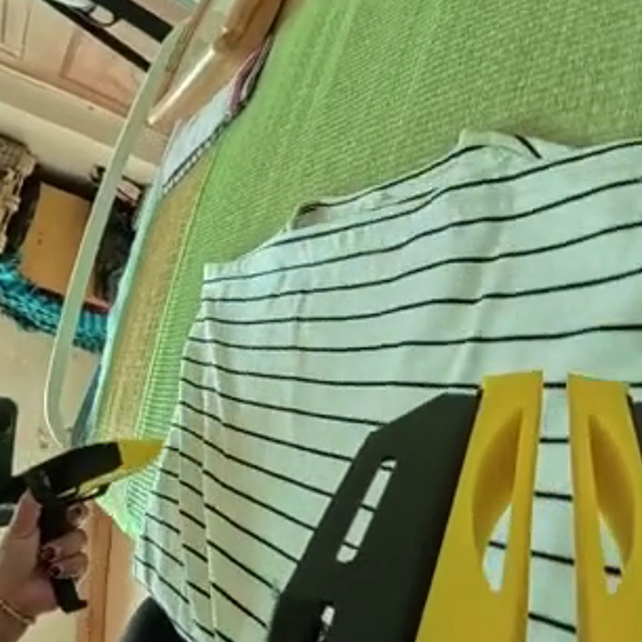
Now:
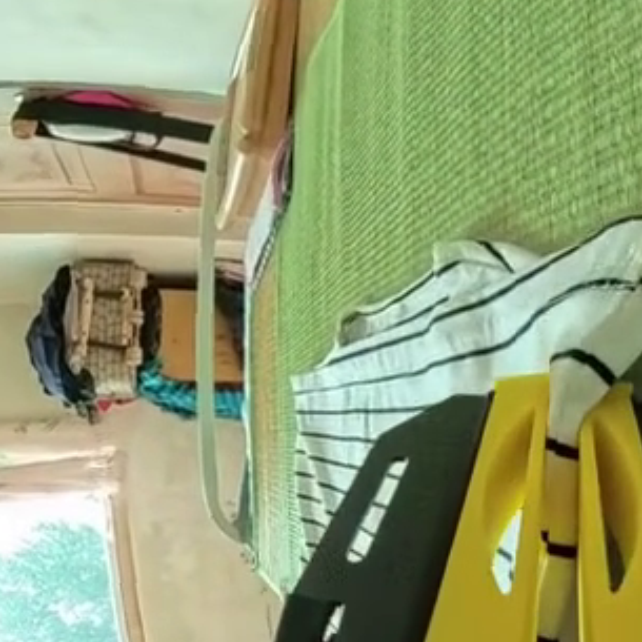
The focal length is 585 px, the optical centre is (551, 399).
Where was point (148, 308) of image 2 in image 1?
[25, 198]
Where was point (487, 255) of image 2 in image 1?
[516, 144]
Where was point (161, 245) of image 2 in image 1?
[60, 137]
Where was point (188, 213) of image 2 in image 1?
[99, 114]
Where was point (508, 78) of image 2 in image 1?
[566, 35]
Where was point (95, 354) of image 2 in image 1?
out of view
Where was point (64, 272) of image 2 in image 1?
out of view
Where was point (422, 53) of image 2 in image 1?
out of view
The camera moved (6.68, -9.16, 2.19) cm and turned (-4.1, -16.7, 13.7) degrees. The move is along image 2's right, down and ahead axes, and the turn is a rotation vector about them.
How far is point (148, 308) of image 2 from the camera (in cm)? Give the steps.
In image 1: (25, 198)
Lens distortion: too large to triangulate
Depth by eye ≈ 224.6 cm
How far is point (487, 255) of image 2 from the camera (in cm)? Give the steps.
In image 1: (516, 144)
Lens distortion: too large to triangulate
Depth by eye ≈ 28.4 cm
